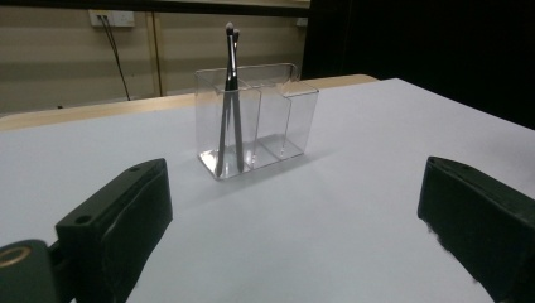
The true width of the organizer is 13 centimetres.
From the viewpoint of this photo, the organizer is 28 centimetres away.
